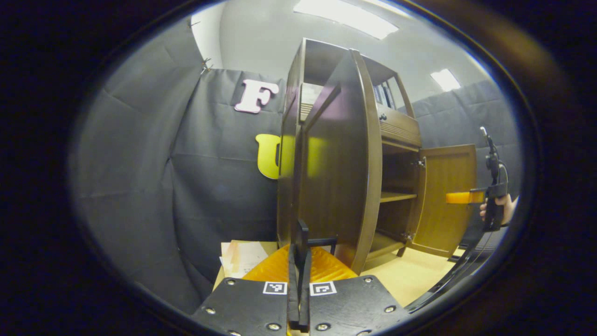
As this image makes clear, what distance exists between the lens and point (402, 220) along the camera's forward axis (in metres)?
0.578

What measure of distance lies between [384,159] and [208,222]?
116.1 cm

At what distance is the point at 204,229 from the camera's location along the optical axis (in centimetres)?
75.2

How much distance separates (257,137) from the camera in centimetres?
90.4

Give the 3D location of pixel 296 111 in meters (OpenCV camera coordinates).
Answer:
(-0.004, -0.185, 0.385)

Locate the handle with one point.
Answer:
(322, 241)

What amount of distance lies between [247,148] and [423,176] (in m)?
0.966

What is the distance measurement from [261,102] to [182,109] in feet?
1.901

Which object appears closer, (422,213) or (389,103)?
(422,213)

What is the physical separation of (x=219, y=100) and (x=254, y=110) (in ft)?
0.942

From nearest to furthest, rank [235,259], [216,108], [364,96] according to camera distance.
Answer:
1. [364,96]
2. [235,259]
3. [216,108]

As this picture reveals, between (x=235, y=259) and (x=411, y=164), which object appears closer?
(x=235, y=259)

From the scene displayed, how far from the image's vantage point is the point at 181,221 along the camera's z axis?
701mm

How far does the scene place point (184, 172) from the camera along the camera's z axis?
2.432 ft

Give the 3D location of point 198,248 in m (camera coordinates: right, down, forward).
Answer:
(-0.678, 0.608, 0.715)

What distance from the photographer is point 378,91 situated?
65.0 cm

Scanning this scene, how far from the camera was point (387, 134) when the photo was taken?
45.0cm

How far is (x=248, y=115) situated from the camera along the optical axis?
899 mm
